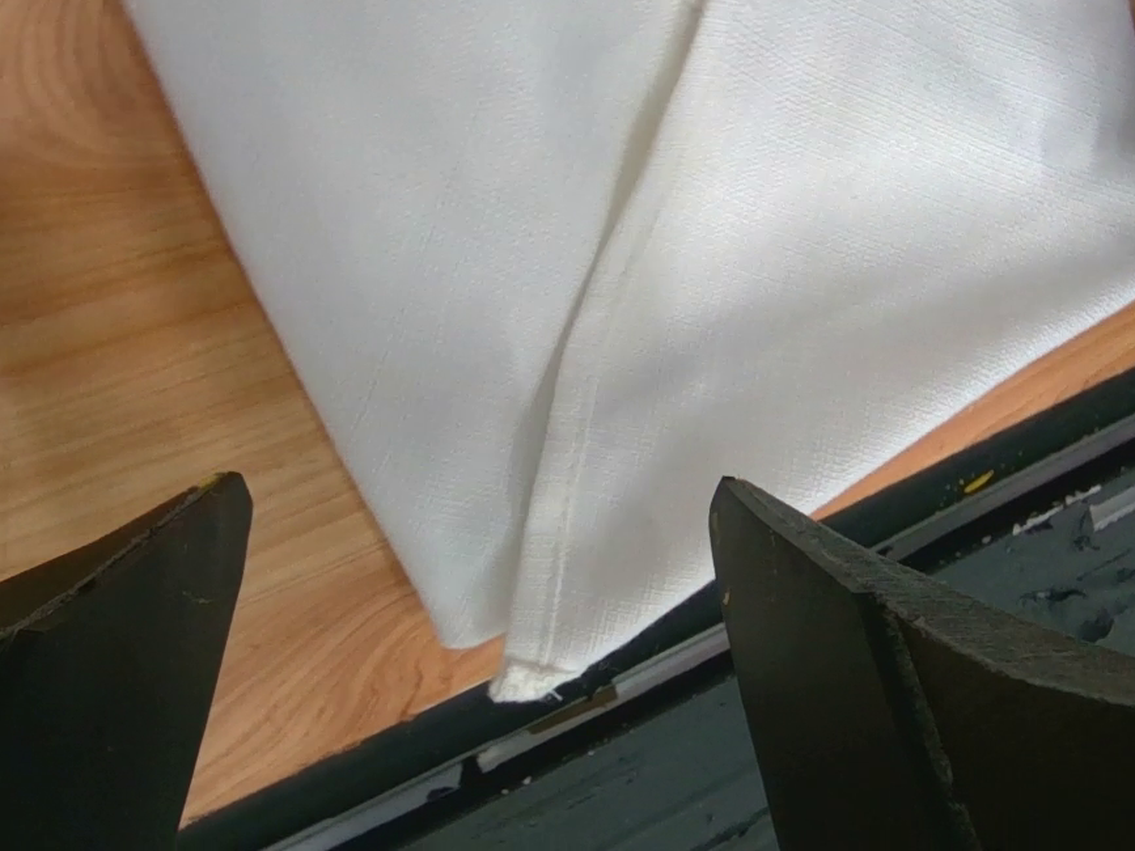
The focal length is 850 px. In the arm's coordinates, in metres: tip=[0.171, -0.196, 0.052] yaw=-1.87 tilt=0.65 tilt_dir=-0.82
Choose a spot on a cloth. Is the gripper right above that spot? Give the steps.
Cloth: at (677, 174)
Spot straight below the gripper: (408, 410)
Error right in the picture ≈ 0.061 m
Error up in the picture ≈ 0.050 m
Picture right, in the arm's axes = (cos(yaw), sin(yaw)) = (cos(-1.87), sin(-1.87)) = (-0.295, -0.956)
Picture up, in the arm's axes = (-sin(yaw), cos(yaw)) = (0.956, -0.295)
Move = error right × picture right + error up × picture up = 0.061 × (-0.295, -0.956) + 0.050 × (0.956, -0.295) = (0.030, -0.073) m
Target = tip + move = (0.171, -0.196) + (0.030, -0.073) = (0.201, -0.269) m
Distance to move = √(0.030² + (-0.073)²) = 0.079 m
Lined up (within 0.02 m)? 0.079 ≥ 0.02, so no
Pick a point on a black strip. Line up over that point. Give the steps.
Black strip: at (398, 754)
Spot straight below the gripper: (408, 410)
Error right in the picture ≈ 0.001 m
Error up in the picture ≈ -0.115 m
Picture right, in the arm's axes = (cos(yaw), sin(yaw)) = (cos(-1.87), sin(-1.87)) = (-0.295, -0.956)
Picture up, in the arm's axes = (-sin(yaw), cos(yaw)) = (0.956, -0.295)
Move = error right × picture right + error up × picture up = 0.001 × (-0.295, -0.956) + (-0.115) × (0.956, -0.295) = (-0.110, 0.033) m
Target = tip + move = (0.171, -0.196) + (-0.110, 0.033) = (0.061, -0.163) m
Distance to move = √((-0.110)² + 0.033²) = 0.115 m
Lined up before moving (within 0.02 m)? 0.115 ≥ 0.02, so no
